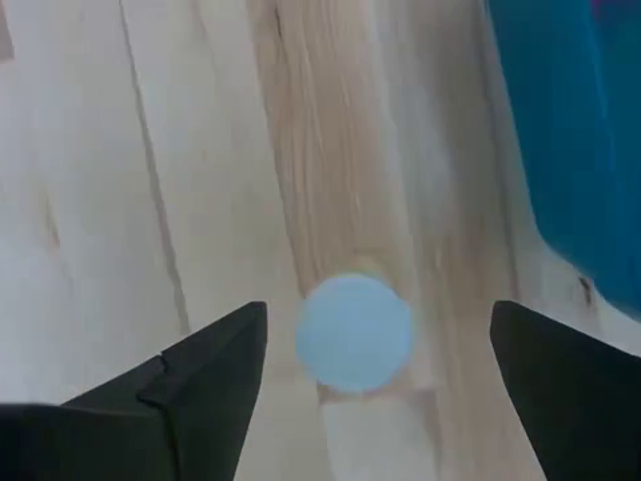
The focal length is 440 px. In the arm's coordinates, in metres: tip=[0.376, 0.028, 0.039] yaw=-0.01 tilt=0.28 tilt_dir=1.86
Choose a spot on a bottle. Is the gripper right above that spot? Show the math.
Bottle: pixel (354, 333)
Where the gripper would land: (382, 316)
Gap right in the image: about -0.007 m
Gap up in the image: about 0.000 m
Image right, in the arm's axes = (cos(yaw), sin(yaw)) = (cos(-0.01), sin(-0.01)) = (1.000, -0.010)
Image up, in the arm's axes = (-sin(yaw), cos(yaw)) = (0.010, 1.000)
Move = gap right * image right + gap up * image up = -0.007 * (1.000, -0.010) + 0.000 * (0.010, 1.000) = (-0.007, 0.000) m
Goal = tip + move = (0.376, 0.028) + (-0.007, 0.000) = (0.369, 0.028) m
Length of the move = sqrt((-0.007)^2 + 0.000^2) = 0.007 m
Lined up (within 0.02 m)? 0.007 < 0.02, so yes
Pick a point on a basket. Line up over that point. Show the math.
Basket: pixel (638, 161)
Where the gripper would land: (382, 316)
Gap right in the image: about 0.087 m
Gap up in the image: about 0.043 m
Image right, in the arm's axes = (cos(yaw), sin(yaw)) = (cos(-0.01), sin(-0.01)) = (1.000, -0.010)
Image up, in the arm's axes = (-sin(yaw), cos(yaw)) = (0.010, 1.000)
Move = gap right * image right + gap up * image up = 0.087 * (1.000, -0.010) + 0.043 * (0.010, 1.000) = (0.087, 0.042) m
Goal = tip + move = (0.376, 0.028) + (0.087, 0.042) = (0.463, 0.070) m
Length of the move = sqrt(0.087^2 + 0.042^2) = 0.097 m
Already lined up (within 0.02 m)? 0.097 >= 0.02, so no
